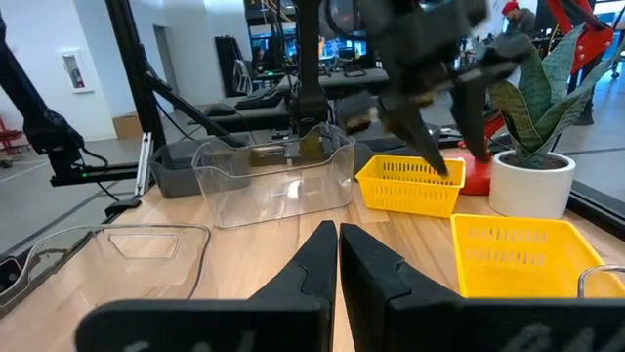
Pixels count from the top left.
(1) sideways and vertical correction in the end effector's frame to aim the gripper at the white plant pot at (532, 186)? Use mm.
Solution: 281 right, then 102 down
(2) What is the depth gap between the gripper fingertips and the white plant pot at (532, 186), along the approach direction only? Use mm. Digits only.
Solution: 292
